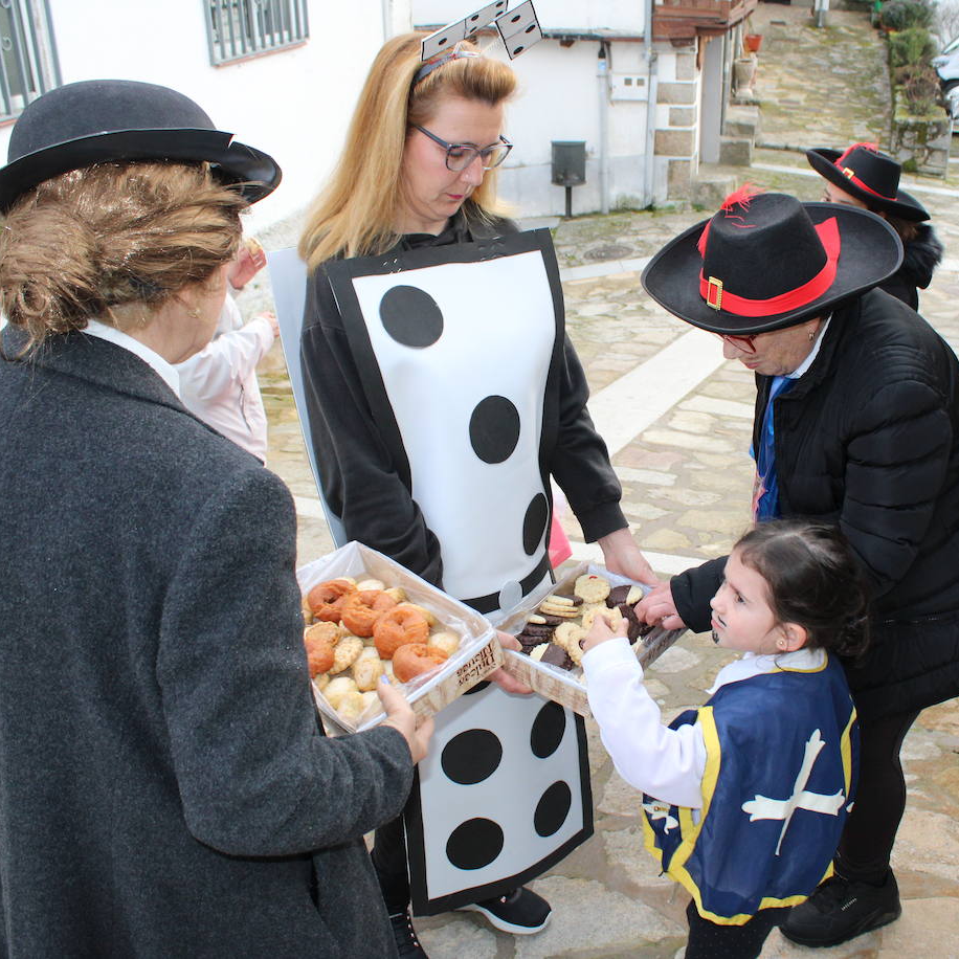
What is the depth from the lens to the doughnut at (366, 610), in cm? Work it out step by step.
Edge pixels: (342, 601), (399, 601)
True size across the line of sight ≈ 11.9 cm
Size in the image = 399 - 342 = 57 px
Focal length ≈ 1030 px
Depth = focal length × true size / size in the image = 1030 × 11.9 / 57 = 215.0 cm
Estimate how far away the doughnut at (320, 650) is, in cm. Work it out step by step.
Edge pixels: (320, 622), (313, 678)
True size across the line of sight ≈ 11.3 cm
Size in the image = √((320 - 313)² + (678 - 622)²) = 56 px
Depth = focal length × true size / size in the image = 1030 × 11.3 / 56 = 207.8 cm
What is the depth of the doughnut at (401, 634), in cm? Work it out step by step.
Edge pixels: (373, 641), (430, 616)
True size across the line of sight ≈ 12.8 cm
Size in the image = √((430 - 373)² + (641 - 616)²) = 62 px
Depth = focal length × true size / size in the image = 1030 × 12.8 / 62 = 212.6 cm
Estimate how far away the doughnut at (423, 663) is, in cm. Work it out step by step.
Edge pixels: (395, 678), (448, 652)
True size across the line of sight ≈ 11.5 cm
Size in the image = √((448 - 395)² + (678 - 652)²) = 59 px
Depth = focal length × true size / size in the image = 1030 × 11.5 / 59 = 200.8 cm
